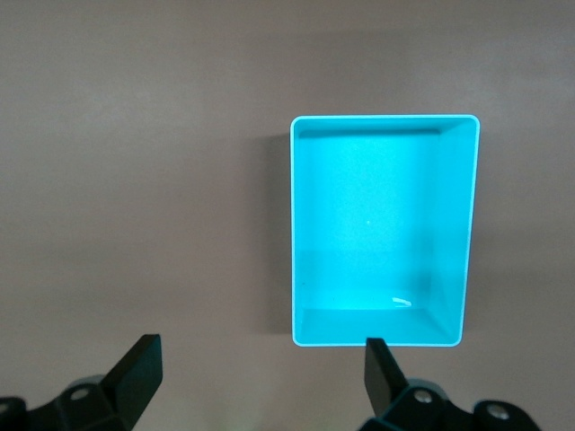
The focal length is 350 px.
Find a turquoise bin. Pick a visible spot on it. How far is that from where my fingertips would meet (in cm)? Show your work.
Where the fingertips would meet: at (266, 343), depth ≈ 16.4 cm
Turquoise bin: at (384, 183), depth ≈ 54.5 cm
Forward = object depth - fingertip depth = 54.5 - 16.4 = 38.1 cm
Right of the fingertips ≈ 15.8 cm
Down from the fingertips ≈ -11.2 cm
Straight-line distance = √(forward² + right² + down²) = √(38.1² + 15.8² + (-11.2)²) = 42.7 cm
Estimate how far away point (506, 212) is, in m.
0.547
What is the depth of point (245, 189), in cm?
55.6
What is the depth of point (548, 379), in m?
0.591
